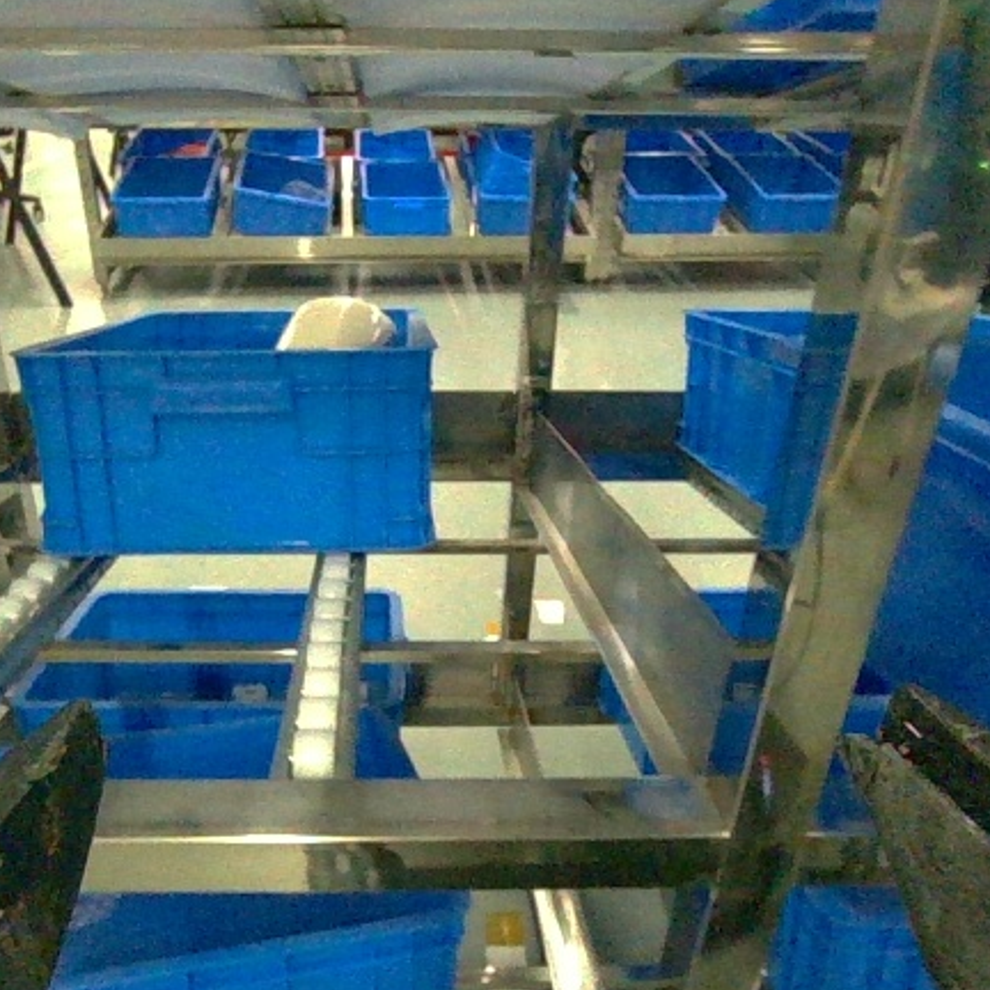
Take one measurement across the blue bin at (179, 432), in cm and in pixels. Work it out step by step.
Actual size ≈ 30.0 cm
Opposite edges: (36, 434), (430, 430)
Size in pixels = √((430 - 36)² + (434 - 430)²) = 394 px
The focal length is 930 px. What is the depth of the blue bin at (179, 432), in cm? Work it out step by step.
Distance from the camera = focal length × actual size / size in pixels = 930 × 30.0 / 394 = 70.8 cm
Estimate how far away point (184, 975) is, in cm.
63.0
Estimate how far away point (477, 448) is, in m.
1.13
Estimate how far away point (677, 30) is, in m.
0.49
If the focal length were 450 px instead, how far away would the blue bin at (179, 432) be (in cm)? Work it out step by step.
Distance from the camera = focal length × actual size / size in pixels = 450 × 30.0 / 394 = 34.3 cm
